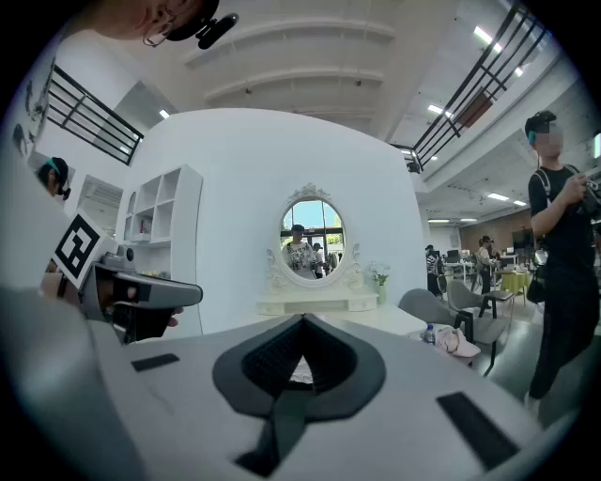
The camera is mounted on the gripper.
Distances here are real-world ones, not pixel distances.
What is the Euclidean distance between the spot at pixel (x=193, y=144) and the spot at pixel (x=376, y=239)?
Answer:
192.7 cm
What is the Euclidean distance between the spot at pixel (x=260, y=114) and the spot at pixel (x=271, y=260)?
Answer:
137.6 cm
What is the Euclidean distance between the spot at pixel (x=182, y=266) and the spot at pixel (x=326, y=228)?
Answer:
111.2 cm
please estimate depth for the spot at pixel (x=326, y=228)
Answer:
96.1 cm
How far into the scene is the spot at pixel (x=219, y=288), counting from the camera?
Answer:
95.7 cm
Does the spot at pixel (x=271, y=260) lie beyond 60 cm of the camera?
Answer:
Yes
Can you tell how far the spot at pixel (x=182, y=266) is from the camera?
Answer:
88.5 cm
